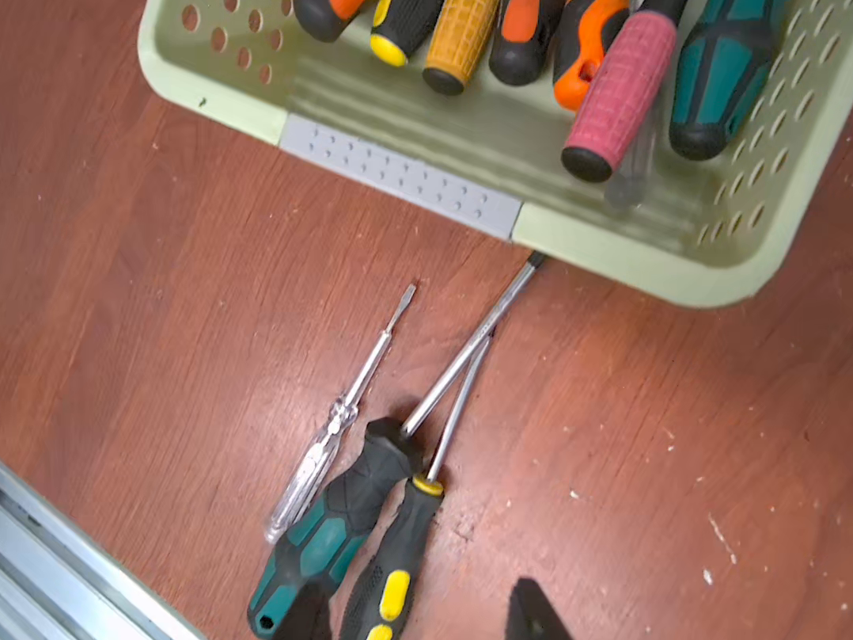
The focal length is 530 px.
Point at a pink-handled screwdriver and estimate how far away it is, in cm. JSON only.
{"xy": [635, 66], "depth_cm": 18.4}
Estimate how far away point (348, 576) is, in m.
0.25
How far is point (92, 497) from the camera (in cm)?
29.5
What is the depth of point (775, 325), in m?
0.21
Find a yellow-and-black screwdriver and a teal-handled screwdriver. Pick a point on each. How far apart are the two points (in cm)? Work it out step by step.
Yellow-and-black screwdriver: at (467, 19), depth ≈ 21.8 cm
Teal-handled screwdriver: at (314, 554), depth ≈ 22.7 cm
Gap across the image ≈ 21.7 cm
Depth gap = 22.7 − 21.8 = 0.9 cm
Total distance = √(gap across the image² + depth gap²) = √(21.7² + 0.9²) = 21.7 cm
